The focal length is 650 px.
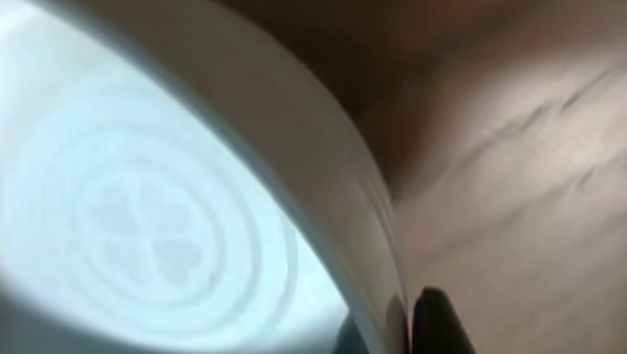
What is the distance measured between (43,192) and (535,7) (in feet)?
0.33

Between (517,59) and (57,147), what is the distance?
88 millimetres

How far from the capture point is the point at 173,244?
0.14 metres

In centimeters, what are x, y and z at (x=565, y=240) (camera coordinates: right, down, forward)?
(5.1, 1.3, 12.8)

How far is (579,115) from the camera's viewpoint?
0.11 metres

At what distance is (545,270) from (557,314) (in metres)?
0.01

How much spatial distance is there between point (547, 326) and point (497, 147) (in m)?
0.05

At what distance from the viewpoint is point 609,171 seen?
11.6 centimetres

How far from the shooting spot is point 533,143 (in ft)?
0.39

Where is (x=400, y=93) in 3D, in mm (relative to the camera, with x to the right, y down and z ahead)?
(17, -16, 123)

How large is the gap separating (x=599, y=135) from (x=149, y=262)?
91 mm

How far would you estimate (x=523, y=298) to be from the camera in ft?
0.46

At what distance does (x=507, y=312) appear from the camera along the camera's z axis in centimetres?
14.3

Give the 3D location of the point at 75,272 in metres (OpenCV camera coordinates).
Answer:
(-0.049, 0.019, 0.146)

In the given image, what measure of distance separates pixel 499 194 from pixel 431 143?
1.7 centimetres

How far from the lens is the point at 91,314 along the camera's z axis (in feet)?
0.49

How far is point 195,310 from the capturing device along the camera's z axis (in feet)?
0.47

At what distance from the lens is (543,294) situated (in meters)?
0.14
